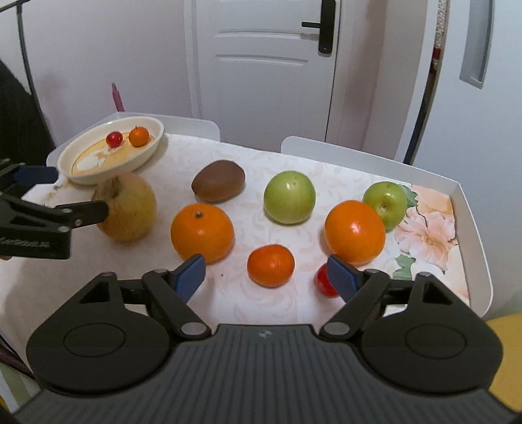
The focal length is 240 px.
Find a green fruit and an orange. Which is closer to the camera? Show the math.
Green fruit: pixel (289, 199), depth ≈ 23.3 cm
Orange: pixel (354, 228), depth ≈ 19.8 cm
Comparison: 19.8 < 23.3
Closer to the camera: orange
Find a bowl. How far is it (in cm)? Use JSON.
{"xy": [98, 133], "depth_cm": 38.7}
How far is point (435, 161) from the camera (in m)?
0.336
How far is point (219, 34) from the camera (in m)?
1.043
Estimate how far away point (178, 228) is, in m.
0.202
